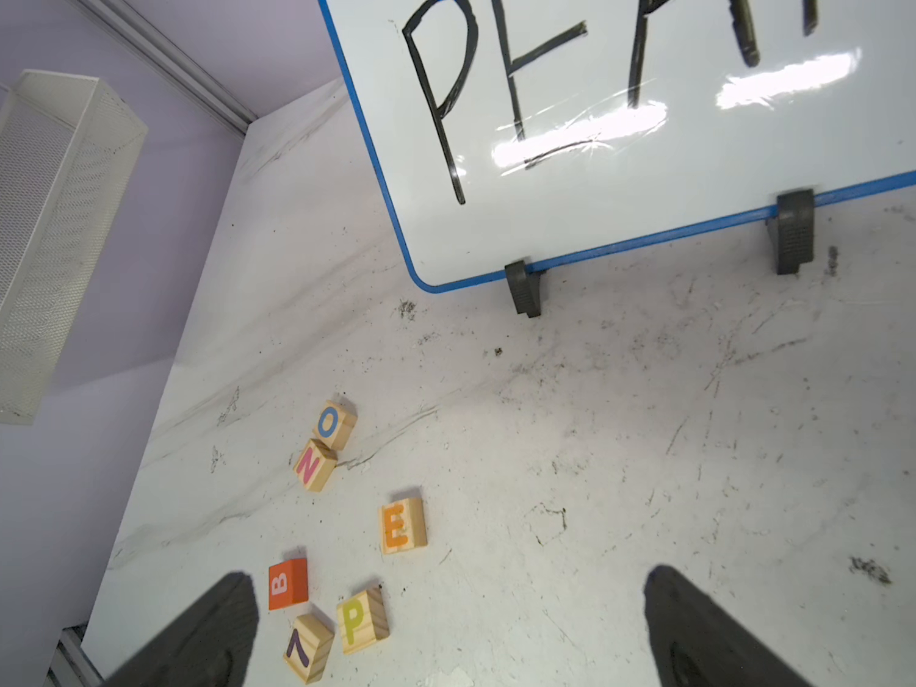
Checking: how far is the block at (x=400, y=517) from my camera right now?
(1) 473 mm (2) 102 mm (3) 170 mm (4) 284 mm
4
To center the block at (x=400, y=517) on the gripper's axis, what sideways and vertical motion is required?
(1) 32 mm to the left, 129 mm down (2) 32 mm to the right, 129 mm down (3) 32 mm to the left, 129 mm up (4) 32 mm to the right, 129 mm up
1
